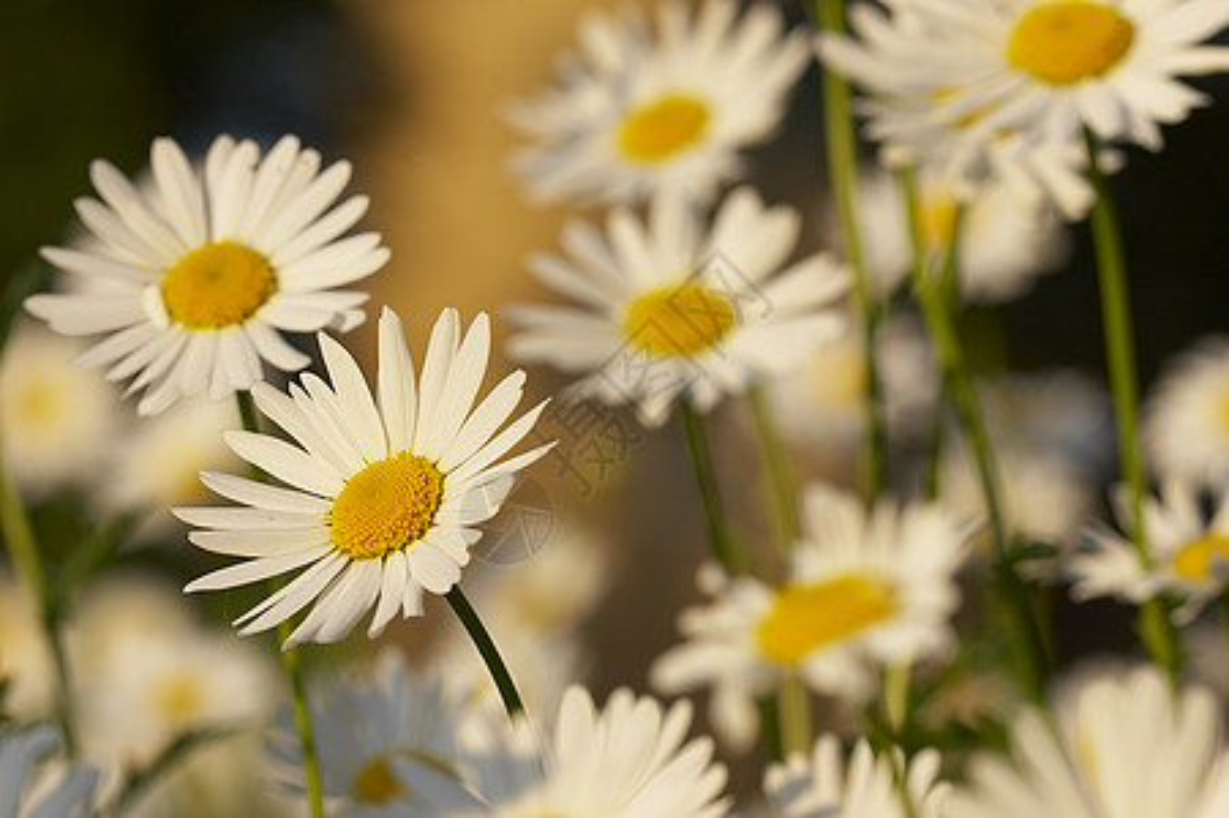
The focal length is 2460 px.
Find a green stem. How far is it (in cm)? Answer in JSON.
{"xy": [1124, 396], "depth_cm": 30.0}
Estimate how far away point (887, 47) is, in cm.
31.9
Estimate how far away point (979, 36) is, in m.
0.310
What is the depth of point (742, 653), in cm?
33.5
